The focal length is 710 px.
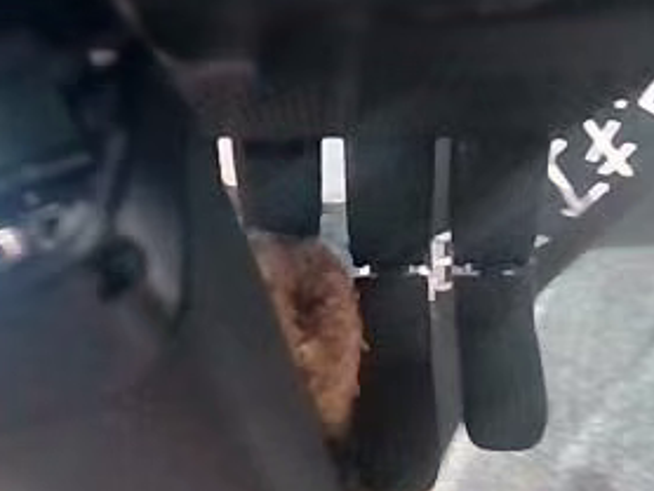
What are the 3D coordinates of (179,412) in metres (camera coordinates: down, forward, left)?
(0.015, 0.060, 0.013)

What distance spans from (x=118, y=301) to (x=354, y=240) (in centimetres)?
6.4

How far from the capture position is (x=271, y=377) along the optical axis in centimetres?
6.8

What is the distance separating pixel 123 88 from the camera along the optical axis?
0.184 ft

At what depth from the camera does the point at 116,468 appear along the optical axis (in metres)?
0.061

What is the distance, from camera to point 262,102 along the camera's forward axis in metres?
0.063

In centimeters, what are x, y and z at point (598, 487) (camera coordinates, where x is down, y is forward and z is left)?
(18.7, 52.6, -20.9)

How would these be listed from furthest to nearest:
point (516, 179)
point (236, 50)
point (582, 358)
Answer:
point (582, 358) → point (516, 179) → point (236, 50)

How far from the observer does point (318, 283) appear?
0.110m

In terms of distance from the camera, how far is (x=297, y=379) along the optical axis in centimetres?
7.5

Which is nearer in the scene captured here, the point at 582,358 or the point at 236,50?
the point at 236,50

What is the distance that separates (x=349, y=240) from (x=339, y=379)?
2.4 cm

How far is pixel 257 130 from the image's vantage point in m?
0.068

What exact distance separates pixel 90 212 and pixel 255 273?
20 millimetres

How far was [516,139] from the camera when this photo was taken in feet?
0.325

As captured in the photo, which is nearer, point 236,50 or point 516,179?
point 236,50

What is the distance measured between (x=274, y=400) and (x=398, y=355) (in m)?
0.045

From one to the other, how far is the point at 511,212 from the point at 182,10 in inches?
2.69

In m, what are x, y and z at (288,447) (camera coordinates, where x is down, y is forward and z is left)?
(0.021, 0.070, 0.004)

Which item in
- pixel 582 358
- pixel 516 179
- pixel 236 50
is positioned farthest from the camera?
pixel 582 358

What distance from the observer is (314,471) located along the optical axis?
0.075m
